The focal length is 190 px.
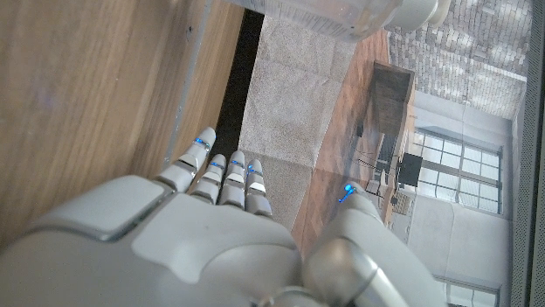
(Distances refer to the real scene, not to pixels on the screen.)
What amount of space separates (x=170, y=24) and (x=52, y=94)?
128 mm

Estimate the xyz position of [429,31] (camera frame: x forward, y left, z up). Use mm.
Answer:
(564, -442, 316)

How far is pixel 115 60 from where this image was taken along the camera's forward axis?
0.427 feet

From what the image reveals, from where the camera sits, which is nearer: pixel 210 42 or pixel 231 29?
pixel 210 42

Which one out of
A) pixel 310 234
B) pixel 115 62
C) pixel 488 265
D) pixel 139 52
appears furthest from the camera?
pixel 488 265

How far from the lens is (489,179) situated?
549mm

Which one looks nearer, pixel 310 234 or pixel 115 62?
pixel 115 62

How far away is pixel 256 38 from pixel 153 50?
0.41 meters

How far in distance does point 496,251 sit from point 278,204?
61.4cm

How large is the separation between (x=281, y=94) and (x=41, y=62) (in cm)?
43.5

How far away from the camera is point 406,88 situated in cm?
54.0

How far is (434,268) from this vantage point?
507mm

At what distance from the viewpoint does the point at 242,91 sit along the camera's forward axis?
50.0 centimetres

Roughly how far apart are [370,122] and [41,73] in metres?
0.57

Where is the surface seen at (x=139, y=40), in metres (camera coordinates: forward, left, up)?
(0.148, 0.102, 0.079)

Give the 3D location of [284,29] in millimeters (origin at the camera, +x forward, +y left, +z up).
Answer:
(508, -30, 295)

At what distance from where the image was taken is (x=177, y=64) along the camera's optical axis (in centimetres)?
21.9

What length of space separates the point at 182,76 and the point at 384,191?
0.52 metres

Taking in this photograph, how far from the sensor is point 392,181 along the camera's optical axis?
51.2 cm

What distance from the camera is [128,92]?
0.490 feet

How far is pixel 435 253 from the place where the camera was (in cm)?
51.1

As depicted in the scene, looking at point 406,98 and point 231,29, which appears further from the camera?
point 406,98

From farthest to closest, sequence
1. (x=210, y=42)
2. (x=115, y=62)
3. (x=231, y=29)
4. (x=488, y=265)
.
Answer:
(x=488, y=265) → (x=231, y=29) → (x=210, y=42) → (x=115, y=62)
